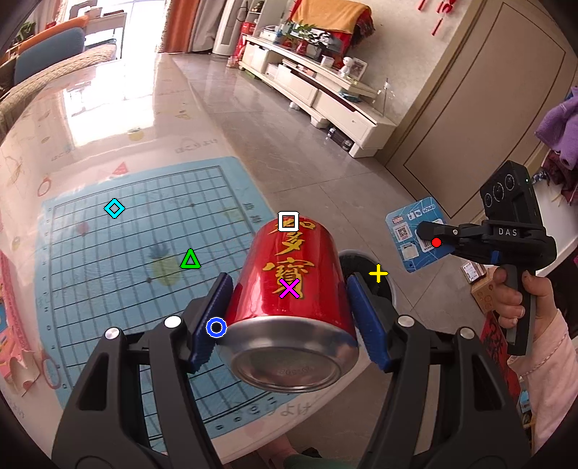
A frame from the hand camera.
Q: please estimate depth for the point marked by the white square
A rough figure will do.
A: About 137 millimetres.
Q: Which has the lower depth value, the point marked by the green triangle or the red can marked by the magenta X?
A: The red can marked by the magenta X.
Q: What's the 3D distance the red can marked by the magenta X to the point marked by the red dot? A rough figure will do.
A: About 184 millimetres.
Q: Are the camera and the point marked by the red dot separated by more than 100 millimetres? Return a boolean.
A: True
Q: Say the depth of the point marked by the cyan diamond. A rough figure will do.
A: About 235 millimetres.
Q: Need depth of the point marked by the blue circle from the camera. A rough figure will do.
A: About 83 millimetres.
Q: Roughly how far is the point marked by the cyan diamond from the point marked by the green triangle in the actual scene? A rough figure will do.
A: About 138 millimetres.
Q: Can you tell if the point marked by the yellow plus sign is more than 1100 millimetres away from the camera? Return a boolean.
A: False
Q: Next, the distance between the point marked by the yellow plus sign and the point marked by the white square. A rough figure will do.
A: About 538 millimetres.
